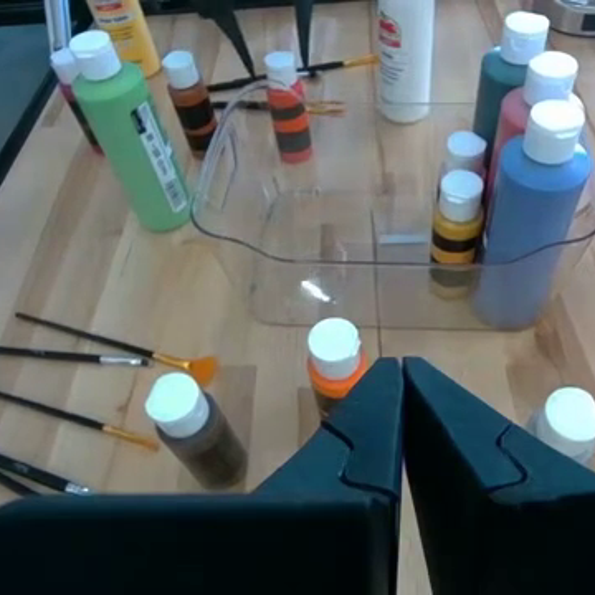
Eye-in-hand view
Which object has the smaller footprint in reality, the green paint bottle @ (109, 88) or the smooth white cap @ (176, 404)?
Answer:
The smooth white cap.
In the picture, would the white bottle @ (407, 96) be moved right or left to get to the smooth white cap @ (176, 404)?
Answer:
Left.
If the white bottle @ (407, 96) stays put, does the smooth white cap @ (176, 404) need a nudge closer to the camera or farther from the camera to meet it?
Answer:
Farther.
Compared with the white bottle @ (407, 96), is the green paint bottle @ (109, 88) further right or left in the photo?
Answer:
Left.
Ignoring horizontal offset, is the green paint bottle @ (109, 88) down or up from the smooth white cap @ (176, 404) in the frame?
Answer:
Up.
